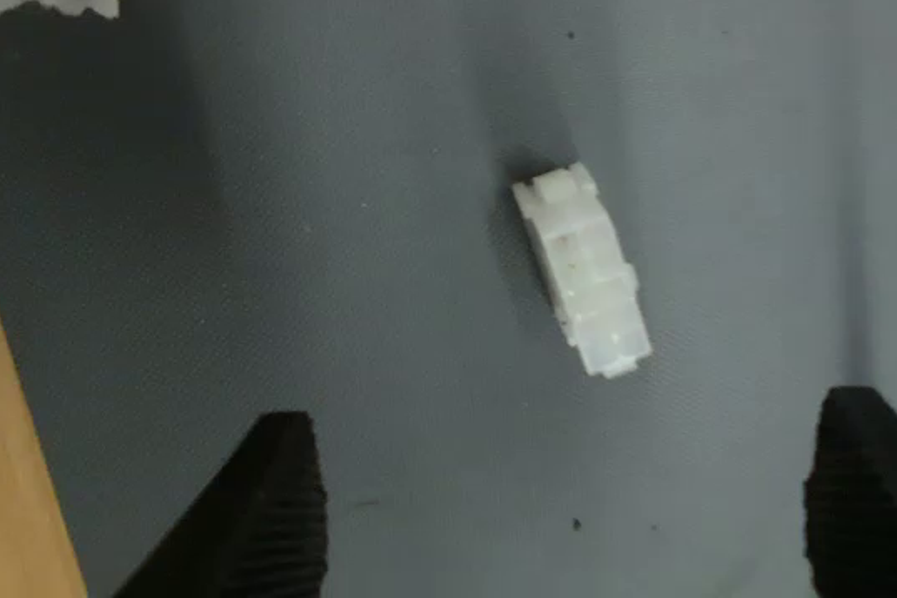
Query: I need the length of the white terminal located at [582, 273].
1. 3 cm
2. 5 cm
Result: 1. 3 cm
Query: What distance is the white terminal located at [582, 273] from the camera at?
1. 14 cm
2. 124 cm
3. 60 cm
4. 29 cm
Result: 1. 14 cm
